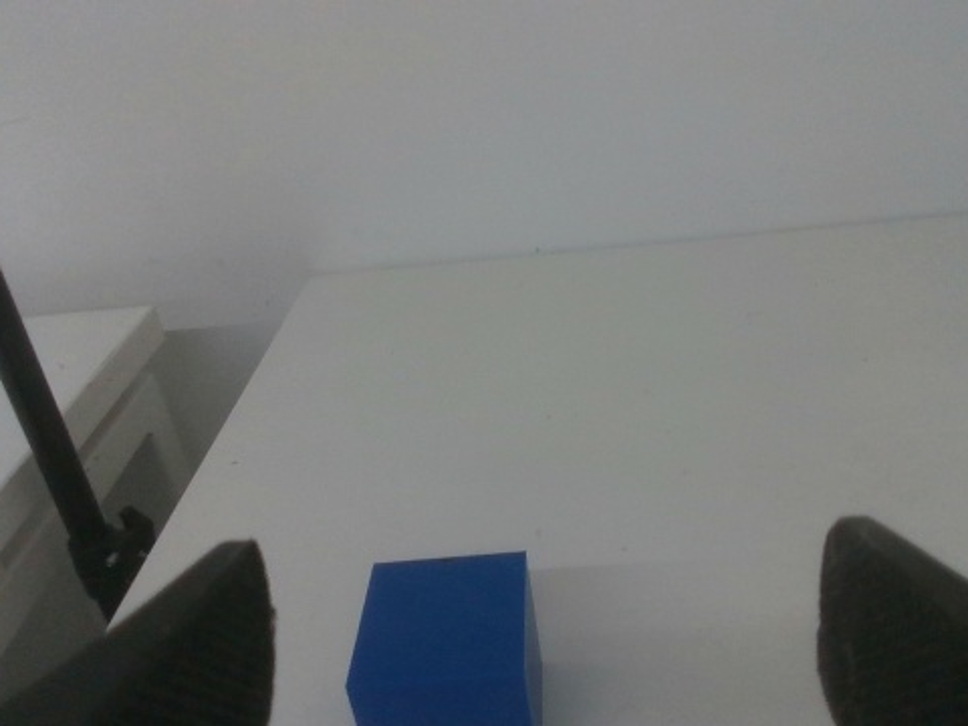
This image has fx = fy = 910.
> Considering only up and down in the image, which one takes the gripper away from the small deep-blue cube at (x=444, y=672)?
Up
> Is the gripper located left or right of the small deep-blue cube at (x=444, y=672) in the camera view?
Right
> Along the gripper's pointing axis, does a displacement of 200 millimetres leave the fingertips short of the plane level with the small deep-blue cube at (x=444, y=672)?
Nope
